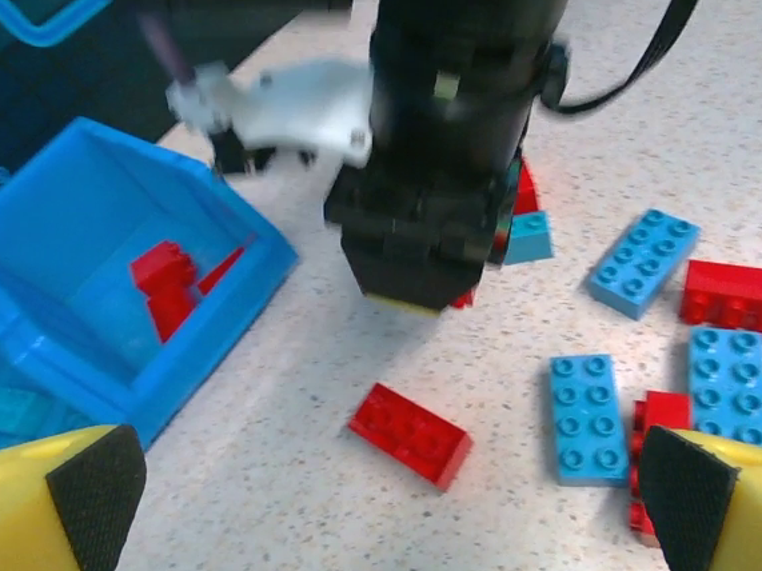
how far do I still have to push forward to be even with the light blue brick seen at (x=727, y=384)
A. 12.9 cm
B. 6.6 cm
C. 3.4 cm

A

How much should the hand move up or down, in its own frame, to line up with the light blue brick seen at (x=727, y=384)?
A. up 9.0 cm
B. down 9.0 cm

B

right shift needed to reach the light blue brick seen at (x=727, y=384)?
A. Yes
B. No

A

